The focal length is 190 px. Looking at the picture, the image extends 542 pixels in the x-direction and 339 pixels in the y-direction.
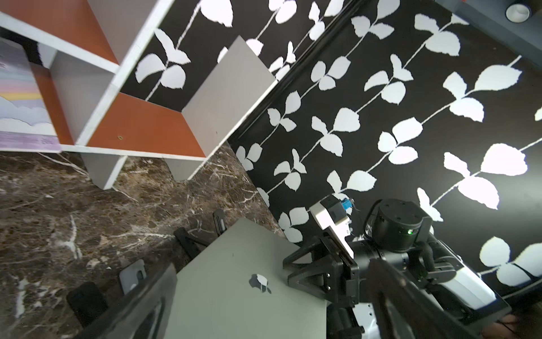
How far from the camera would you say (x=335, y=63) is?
0.81 metres

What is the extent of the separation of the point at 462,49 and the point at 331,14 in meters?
0.46

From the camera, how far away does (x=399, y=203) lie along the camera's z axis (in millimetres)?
290

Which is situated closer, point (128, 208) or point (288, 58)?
point (128, 208)

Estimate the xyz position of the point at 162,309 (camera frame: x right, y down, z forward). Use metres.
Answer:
(-0.045, 0.060, 0.083)

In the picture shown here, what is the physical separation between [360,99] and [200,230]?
2.400ft

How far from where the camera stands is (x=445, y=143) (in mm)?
636

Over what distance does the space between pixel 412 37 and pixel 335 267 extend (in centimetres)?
82.7

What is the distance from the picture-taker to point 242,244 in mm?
368

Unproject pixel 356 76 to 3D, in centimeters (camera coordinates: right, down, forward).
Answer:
(36.7, -33.3, 76.9)

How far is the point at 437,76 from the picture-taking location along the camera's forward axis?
2.140ft

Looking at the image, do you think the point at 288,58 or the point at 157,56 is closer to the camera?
the point at 157,56

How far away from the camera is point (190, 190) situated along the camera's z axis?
54.0cm

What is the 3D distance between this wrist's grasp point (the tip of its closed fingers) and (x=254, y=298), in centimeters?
21.4

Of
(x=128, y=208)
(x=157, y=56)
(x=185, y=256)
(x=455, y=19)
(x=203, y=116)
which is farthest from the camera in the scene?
(x=455, y=19)

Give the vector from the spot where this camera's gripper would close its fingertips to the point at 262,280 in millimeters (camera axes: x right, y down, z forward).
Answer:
(-6, 123, 207)

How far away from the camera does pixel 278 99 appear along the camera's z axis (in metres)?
0.92

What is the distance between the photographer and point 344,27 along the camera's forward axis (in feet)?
2.62

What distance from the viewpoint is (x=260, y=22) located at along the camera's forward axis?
0.61 m

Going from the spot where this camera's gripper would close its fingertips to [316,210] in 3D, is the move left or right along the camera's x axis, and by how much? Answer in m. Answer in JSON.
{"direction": "right", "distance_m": 0.081}

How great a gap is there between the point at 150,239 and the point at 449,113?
3.052 ft

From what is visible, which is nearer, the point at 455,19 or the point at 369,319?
the point at 369,319

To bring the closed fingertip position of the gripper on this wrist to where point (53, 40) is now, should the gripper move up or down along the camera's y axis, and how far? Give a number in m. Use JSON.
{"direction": "up", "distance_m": 0.153}

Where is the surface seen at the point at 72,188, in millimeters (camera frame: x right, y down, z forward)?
(-334, 39, 328)

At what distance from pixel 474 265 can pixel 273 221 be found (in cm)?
65.4

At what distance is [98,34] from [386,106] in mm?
822

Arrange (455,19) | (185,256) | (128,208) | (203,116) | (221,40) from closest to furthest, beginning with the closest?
(128,208)
(185,256)
(203,116)
(221,40)
(455,19)
